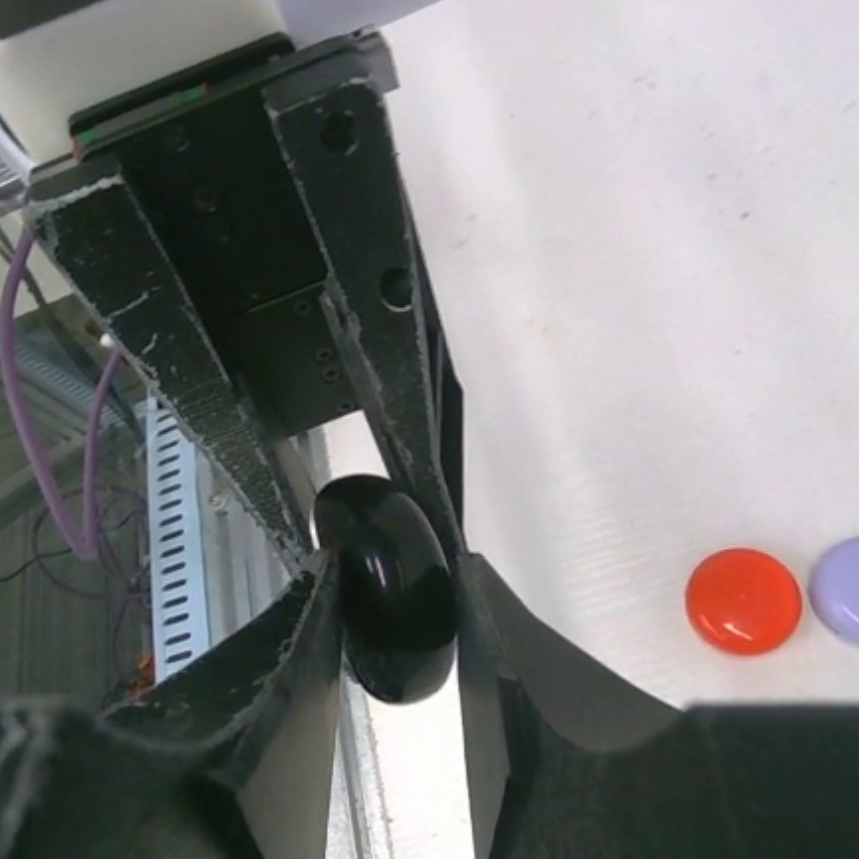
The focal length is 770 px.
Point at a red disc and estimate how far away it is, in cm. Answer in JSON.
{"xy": [744, 600], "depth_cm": 34.4}
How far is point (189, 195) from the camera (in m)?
0.161
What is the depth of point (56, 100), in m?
0.153
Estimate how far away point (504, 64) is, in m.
0.542
